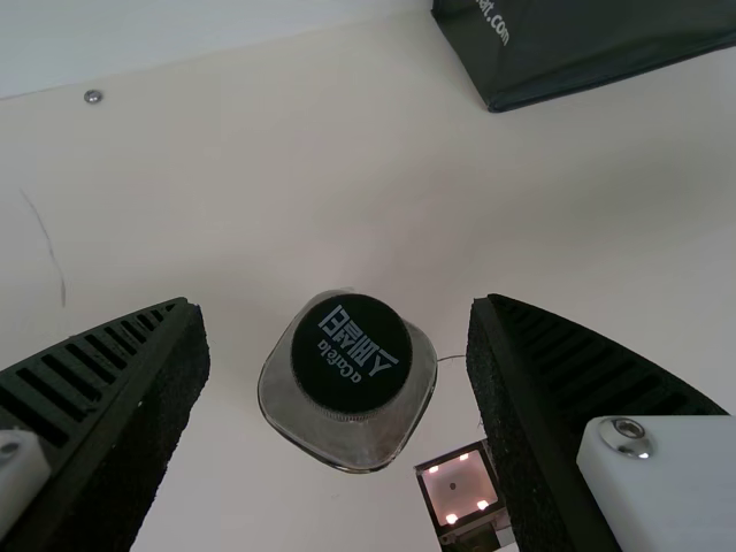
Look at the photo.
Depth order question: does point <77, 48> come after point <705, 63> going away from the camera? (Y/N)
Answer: N.
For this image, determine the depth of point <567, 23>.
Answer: 0.331 m.
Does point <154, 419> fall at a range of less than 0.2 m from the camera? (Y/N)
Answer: Y.
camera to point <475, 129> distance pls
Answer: 0.381 m.
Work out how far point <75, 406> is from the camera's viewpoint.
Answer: 0.078 m.
